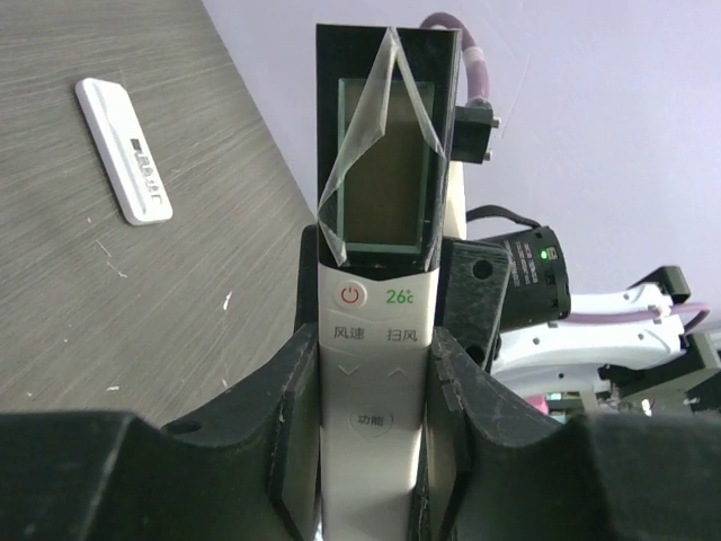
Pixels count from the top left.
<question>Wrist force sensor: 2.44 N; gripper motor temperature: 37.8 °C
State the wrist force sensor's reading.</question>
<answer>2.44 N</answer>
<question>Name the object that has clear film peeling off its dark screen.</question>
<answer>An air conditioner remote control</answer>
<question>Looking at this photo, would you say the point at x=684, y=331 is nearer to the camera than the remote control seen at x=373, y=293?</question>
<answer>No.</answer>
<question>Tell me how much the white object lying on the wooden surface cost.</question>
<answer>I can't tell its price from the photo.</answer>
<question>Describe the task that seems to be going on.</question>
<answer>Gripping and moving a remote control</answer>
